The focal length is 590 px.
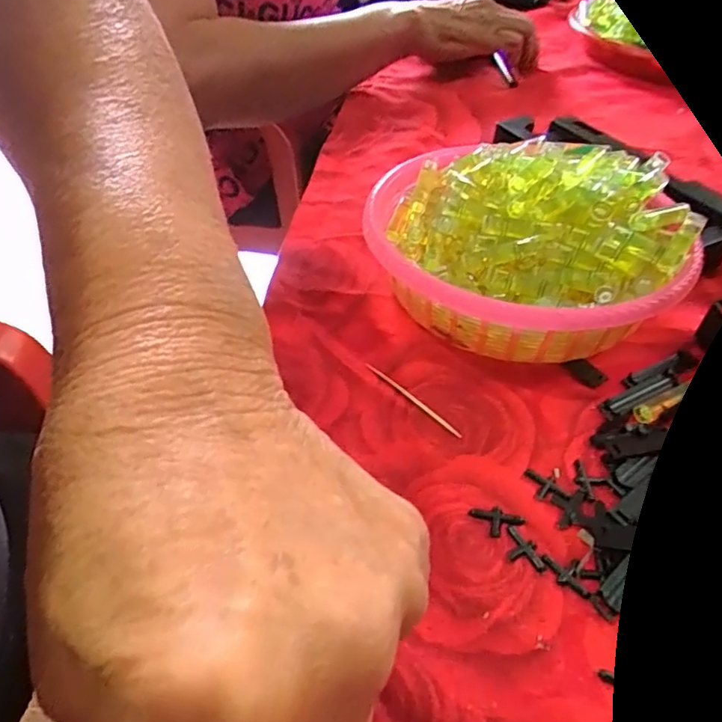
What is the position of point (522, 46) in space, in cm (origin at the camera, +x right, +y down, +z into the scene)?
(15.9, -30.9, 57.5)

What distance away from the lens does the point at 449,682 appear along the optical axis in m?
0.197

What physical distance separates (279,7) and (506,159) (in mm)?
373

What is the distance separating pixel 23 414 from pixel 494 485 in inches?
10.97

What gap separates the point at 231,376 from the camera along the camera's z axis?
0.136 meters

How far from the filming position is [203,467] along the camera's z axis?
116 millimetres

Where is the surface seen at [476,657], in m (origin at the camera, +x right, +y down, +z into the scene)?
(0.040, 0.103, 0.205)

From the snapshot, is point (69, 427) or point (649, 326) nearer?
point (69, 427)

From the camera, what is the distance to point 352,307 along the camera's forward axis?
33.0cm

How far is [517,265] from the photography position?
11.99 inches

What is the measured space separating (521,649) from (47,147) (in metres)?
0.218

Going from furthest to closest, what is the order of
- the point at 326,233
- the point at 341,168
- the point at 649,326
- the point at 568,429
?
the point at 341,168, the point at 326,233, the point at 649,326, the point at 568,429

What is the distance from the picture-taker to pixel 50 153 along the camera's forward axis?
156 mm

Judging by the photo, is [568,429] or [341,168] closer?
[568,429]

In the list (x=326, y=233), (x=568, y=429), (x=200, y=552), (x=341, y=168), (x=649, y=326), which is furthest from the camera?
(x=341, y=168)

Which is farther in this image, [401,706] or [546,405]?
[546,405]

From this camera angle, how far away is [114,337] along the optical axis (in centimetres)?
12.8

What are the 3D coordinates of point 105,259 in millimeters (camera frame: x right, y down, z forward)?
(-59, -23, 135)

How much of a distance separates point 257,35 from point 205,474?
49.3cm

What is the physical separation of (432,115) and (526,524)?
1.273 ft

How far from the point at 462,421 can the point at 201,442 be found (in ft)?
0.572

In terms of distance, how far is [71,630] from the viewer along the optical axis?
0.340 feet

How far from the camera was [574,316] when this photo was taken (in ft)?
0.833
